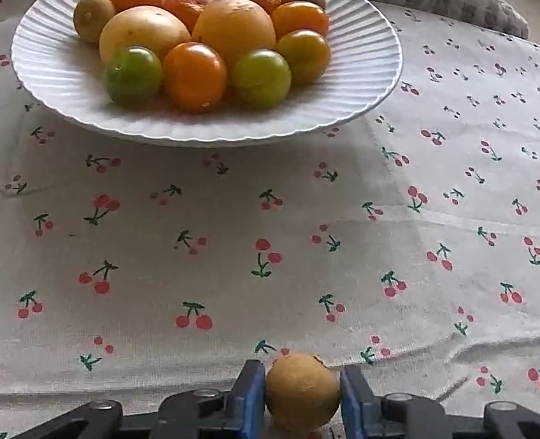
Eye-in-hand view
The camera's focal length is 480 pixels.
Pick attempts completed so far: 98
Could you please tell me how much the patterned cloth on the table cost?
I'm sorry, but I can't tell the cloth's price from the photo.
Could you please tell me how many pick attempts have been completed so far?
So far, 98 pick attempts have been completed.
Point (334, 323) is how far from the white ribbed plate near (207, 130) (cm)?
Close to 9 cm.
what is distance of the white ribbed plate near (207, 130) to the camera
Report lengths in cm.
Its depth is about 19 cm.
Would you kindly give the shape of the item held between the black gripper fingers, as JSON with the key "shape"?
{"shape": "round"}
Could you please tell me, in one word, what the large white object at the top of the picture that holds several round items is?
Plate
